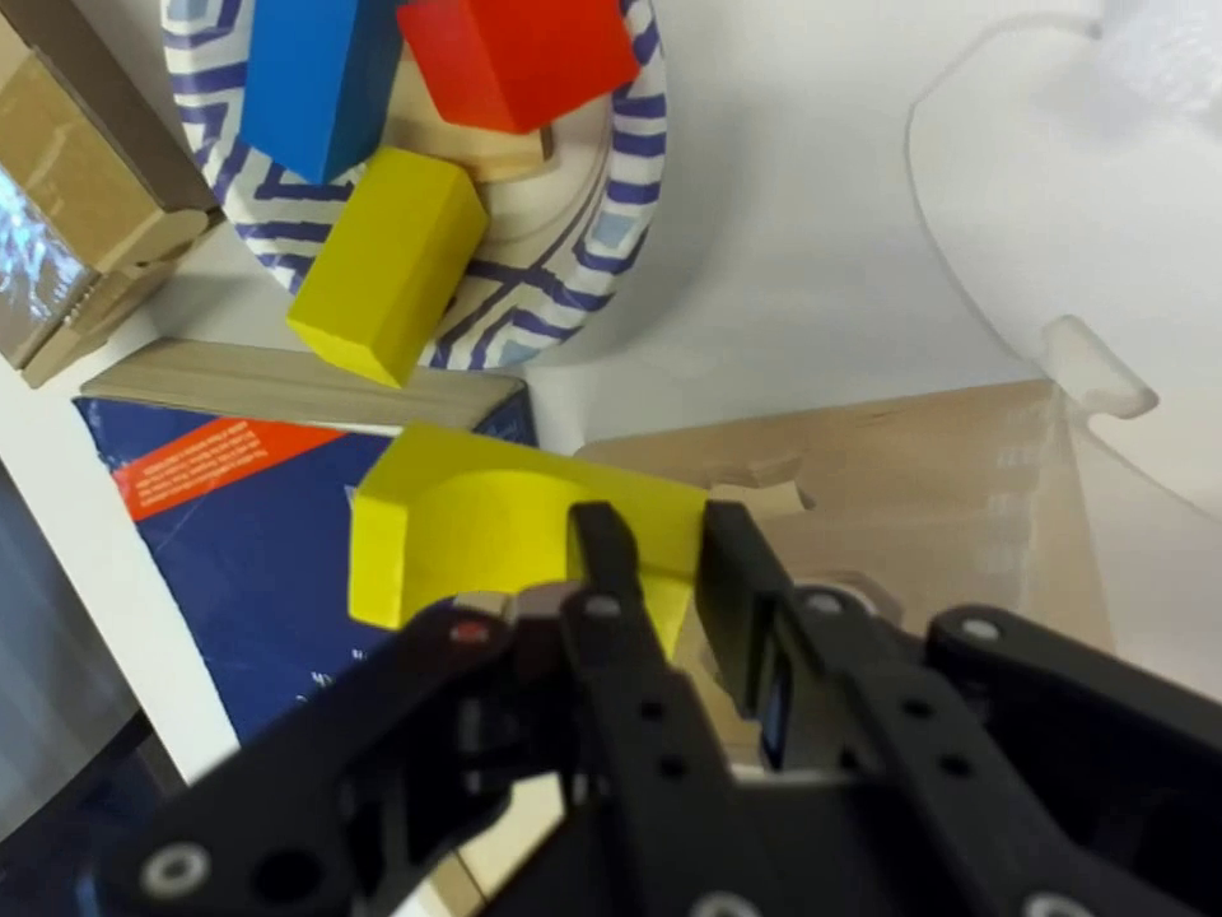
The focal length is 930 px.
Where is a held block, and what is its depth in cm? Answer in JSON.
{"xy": [498, 529], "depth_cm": 17.9}
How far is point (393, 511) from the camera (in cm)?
17.2
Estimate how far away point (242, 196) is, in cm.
28.7
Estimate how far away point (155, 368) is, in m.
0.379
